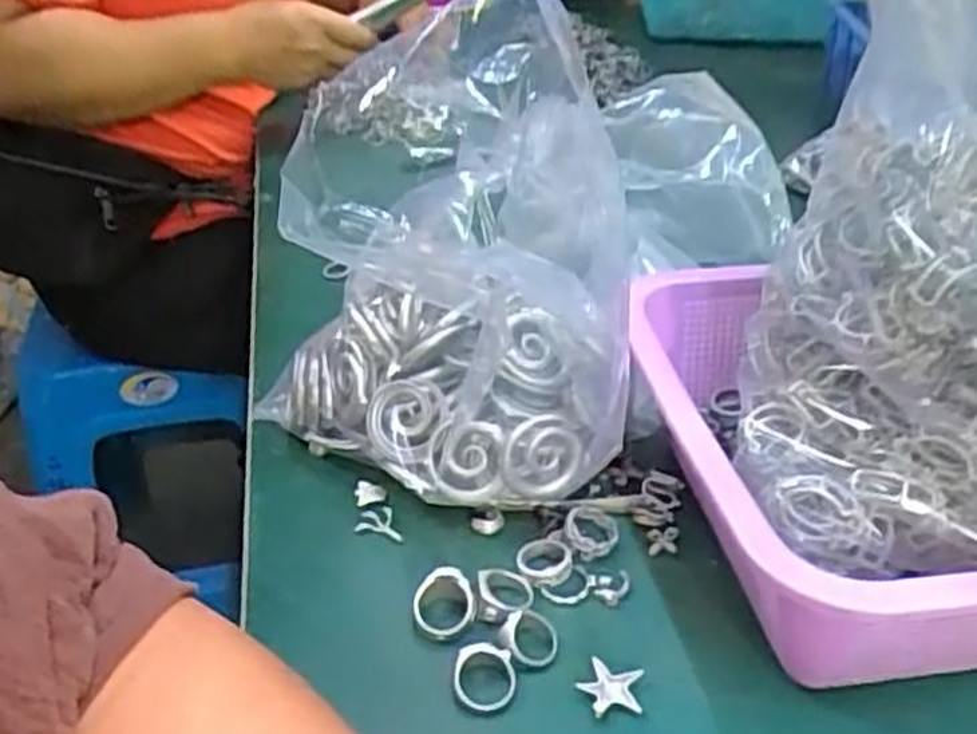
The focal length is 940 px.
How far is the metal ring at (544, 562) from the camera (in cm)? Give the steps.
Edges: (515, 561), (573, 561)
Real span ~ 2.5 cm
Span in the image = 573 - 515 = 58 px
Depth = focal length * real span / span in the image = 940 * 2.5 / 58 = 40.5 cm
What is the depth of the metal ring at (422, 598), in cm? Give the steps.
Edges: (444, 566), (444, 641)
Real span ~ 3.0 cm
Span in the image = 641 - 566 = 75 px
Depth = focal length * real span / span in the image = 940 * 3.0 / 75 = 37.6 cm
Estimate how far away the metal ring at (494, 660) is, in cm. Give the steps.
Edges: (484, 642), (484, 714)
Real span ~ 2.7 cm
Span in the image = 714 - 642 = 72 px
Depth = focal length * real span / span in the image = 940 * 2.7 / 72 = 35.2 cm
